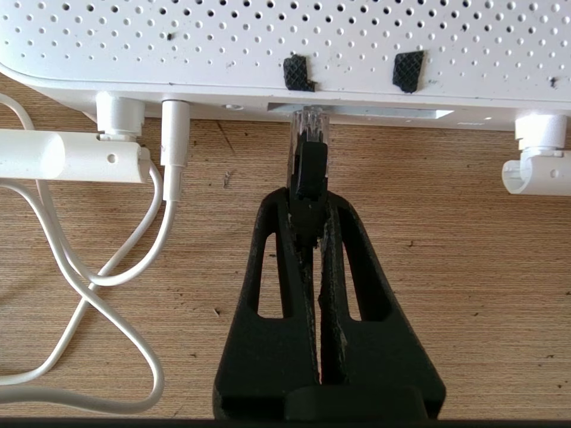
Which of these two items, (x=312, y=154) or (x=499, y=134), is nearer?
(x=312, y=154)

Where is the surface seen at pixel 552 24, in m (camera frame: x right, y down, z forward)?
(0.075, -0.054, 0.112)

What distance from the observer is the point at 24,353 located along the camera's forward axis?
0.140 metres

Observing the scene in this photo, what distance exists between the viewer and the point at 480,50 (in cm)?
11.1

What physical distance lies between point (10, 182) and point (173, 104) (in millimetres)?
62

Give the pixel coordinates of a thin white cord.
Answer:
(68,261)

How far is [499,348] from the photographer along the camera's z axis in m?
0.153

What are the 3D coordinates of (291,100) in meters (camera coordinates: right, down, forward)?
(0.002, -0.033, 0.114)

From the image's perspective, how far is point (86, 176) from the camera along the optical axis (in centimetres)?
11.6

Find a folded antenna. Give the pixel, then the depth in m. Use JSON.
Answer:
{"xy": [9, 156], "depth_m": 0.113}

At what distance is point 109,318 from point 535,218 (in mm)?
162

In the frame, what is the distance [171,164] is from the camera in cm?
11.7

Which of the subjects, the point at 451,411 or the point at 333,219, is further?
the point at 451,411

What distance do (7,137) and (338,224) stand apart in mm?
102

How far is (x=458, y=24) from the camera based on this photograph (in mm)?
110

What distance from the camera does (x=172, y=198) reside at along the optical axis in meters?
0.119

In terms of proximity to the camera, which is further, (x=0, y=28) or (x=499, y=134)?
(x=499, y=134)

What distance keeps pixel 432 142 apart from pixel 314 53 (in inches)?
2.58

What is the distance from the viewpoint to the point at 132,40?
104mm
